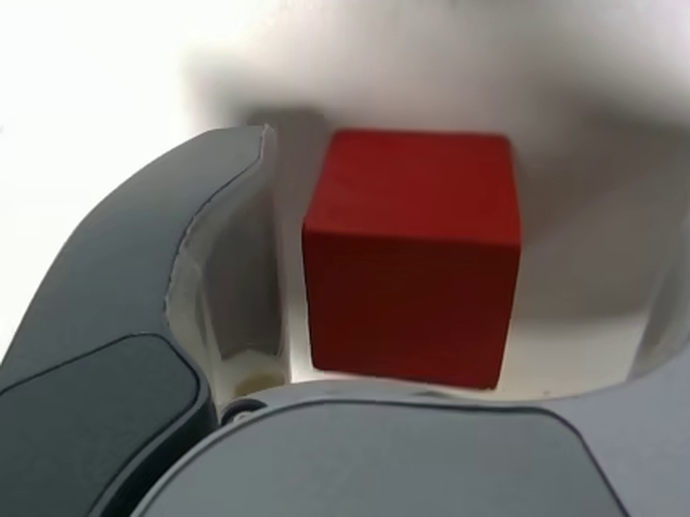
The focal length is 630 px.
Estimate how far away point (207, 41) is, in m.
0.146
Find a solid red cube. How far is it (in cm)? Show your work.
Pixel: (410, 237)
Edges: (304, 255), (518, 262)
Apparent span = √((518 - 304)² + (262 - 255)²) = 214 px
Actual span ≈ 3.9 cm
Depth = focal length × actual span / apparent span = 630 × 3.9 / 214 = 11.5 cm
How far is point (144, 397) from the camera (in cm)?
6.8
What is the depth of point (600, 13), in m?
0.123
